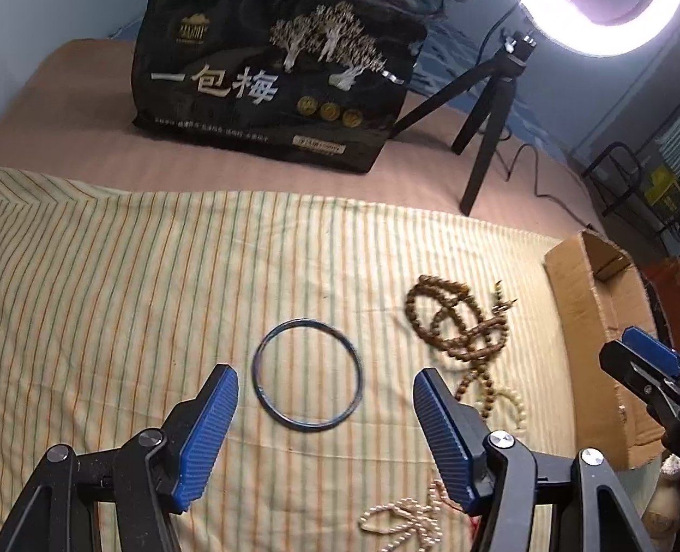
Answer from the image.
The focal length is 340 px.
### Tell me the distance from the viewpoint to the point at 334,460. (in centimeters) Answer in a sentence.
From the viewpoint of this photo, the point at 334,460 is 17.7 centimeters away.

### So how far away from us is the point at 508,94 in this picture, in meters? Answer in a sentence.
Along the camera's viewing axis, the point at 508,94 is 0.266 meters out.

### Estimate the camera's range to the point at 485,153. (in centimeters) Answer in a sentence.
Measured from the camera, the point at 485,153 is 31.1 centimeters away.

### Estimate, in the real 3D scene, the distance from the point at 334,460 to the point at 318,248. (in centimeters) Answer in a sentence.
Taking depth into account, the point at 334,460 and the point at 318,248 are 14.8 centimeters apart.

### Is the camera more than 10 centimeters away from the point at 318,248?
yes

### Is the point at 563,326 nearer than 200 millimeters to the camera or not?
no

